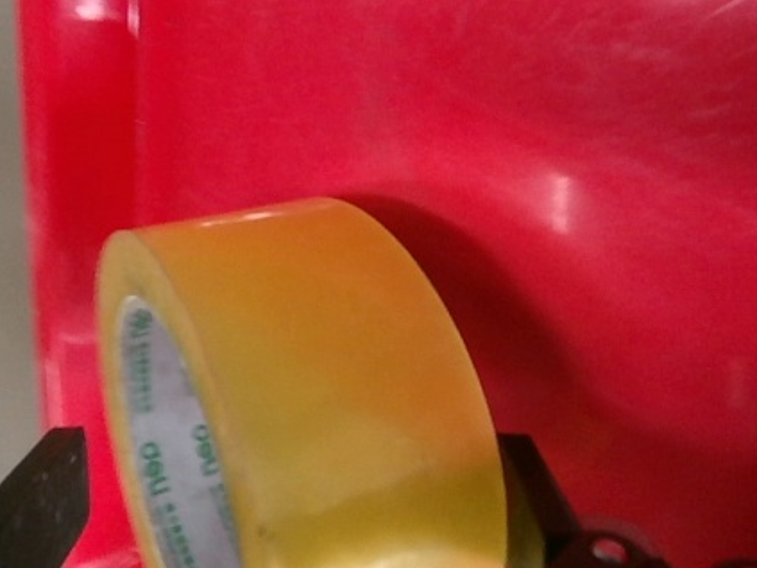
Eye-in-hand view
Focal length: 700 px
**Question:** how far is the hand from the tape at the finger tips
**Answer:** Roughly 54 mm.

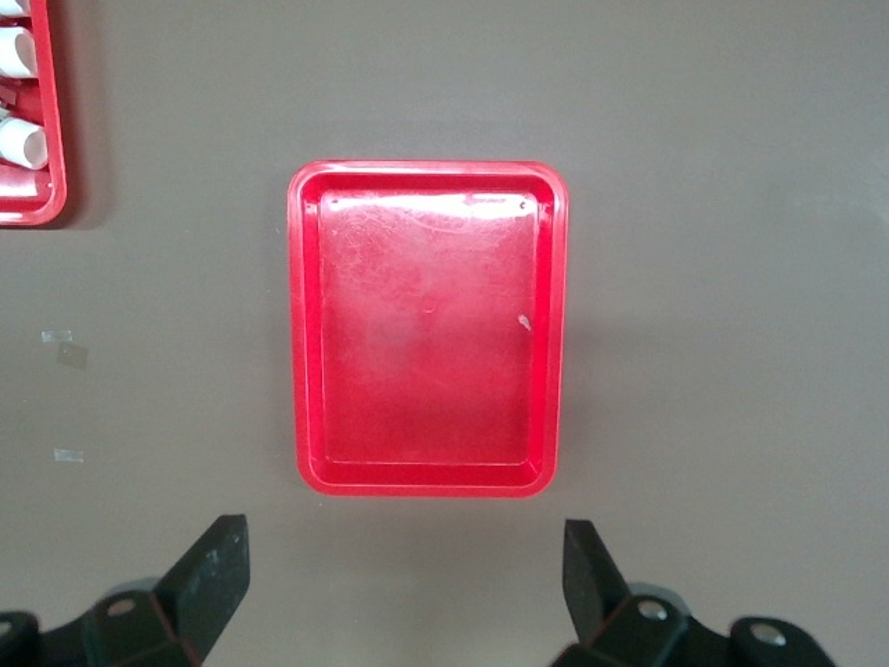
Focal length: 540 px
**Question:** how far is the hand from the tray at (427, 264) at the finger tips
**Answer:** Roughly 400 mm.

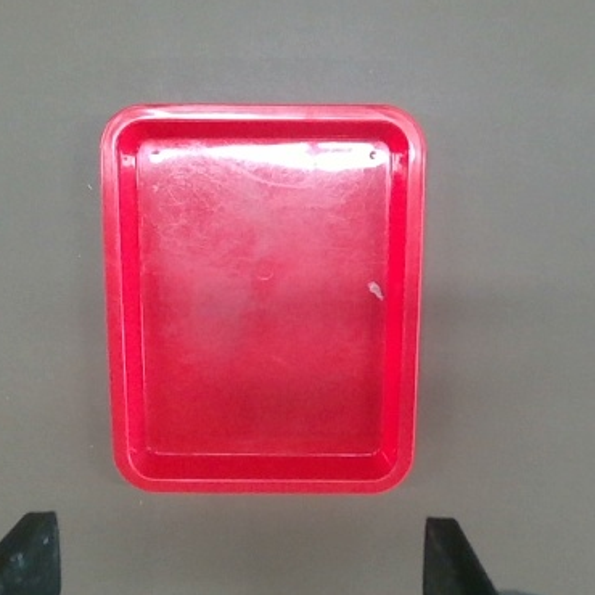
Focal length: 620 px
**Question:** how far is the hand from the tray at (262, 225) at the finger tips
**Answer:** Roughly 401 mm.

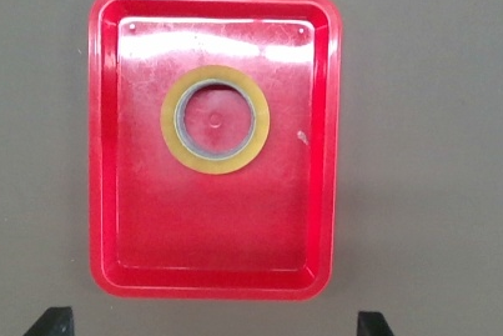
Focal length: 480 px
**Question:** how far is the hand from the tape at (207, 163) at the finger tips
**Answer:** Roughly 341 mm.

